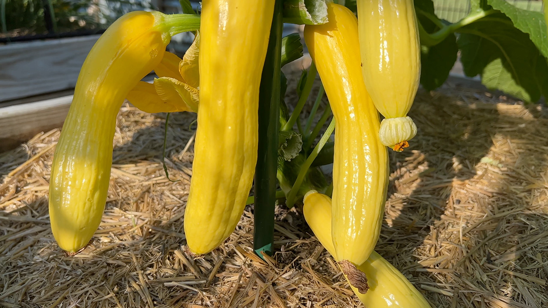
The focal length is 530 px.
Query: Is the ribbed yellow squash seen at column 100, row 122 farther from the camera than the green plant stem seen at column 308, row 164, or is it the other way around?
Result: The farther one is the green plant stem.
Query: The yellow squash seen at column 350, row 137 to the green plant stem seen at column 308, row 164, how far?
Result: 12.3 cm or so.
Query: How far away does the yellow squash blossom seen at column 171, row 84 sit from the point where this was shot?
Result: That's 43.4 cm.
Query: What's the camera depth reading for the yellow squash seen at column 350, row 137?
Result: 39.8 cm or so.
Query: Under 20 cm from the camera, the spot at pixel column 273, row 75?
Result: No
